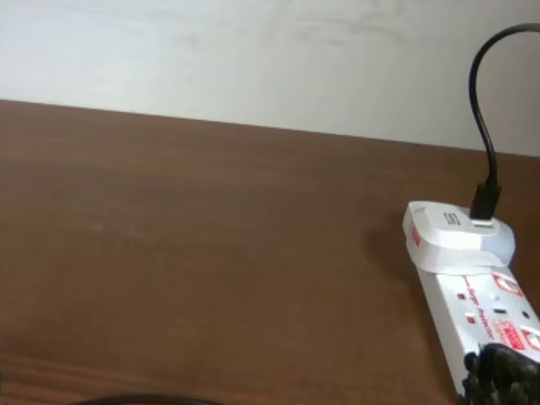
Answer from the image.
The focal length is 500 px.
Taking depth into account, what's the distance between pixel (229, 148) and pixel (149, 108)? Tell me briefly. distance from pixel (229, 148) to pixel (149, 108) is roughly 131 mm
From the camera, how far is pixel (302, 11)? Tell me briefly. The depth of pixel (302, 11) is 557 mm.
Tell me how far it is between pixel (302, 11) and pixel (537, 55). Answer in a sentence. Taking depth into account, pixel (302, 11) and pixel (537, 55) are 275 mm apart.
Depth to pixel (149, 108), please. Tell me briefly. The camera's distance to pixel (149, 108) comes out to 622 mm.
Give an estimate of the distance between pixel (192, 62) and pixel (465, 26). Answer in a sentence. In the real scene, pixel (192, 62) and pixel (465, 26) are separated by 315 mm, point to point.
What is the distance between the camera and pixel (462, 336)? Tell me briefly. The depth of pixel (462, 336) is 320 mm.
